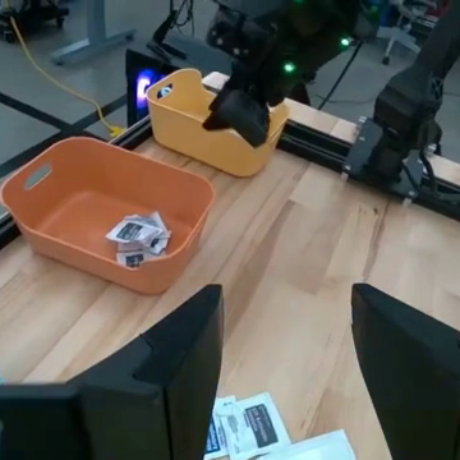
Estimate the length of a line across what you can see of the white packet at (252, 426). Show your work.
Actual size ≈ 5.2 cm
Endpoints: (227, 434), (281, 418)
Apparent size = √((281 − 227)² + (434 − 418)²) = 56 px
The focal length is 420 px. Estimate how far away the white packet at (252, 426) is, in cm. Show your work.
Distance = focal length × actual size ÷ apparent size = 420 × 5.2 ÷ 56 = 39.0 cm
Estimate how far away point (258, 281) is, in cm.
49.6
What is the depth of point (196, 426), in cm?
7.6
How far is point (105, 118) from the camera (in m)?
2.163
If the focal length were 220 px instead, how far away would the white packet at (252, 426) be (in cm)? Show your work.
Distance = focal length × actual size ÷ apparent size = 220 × 5.2 ÷ 56 = 20.4 cm
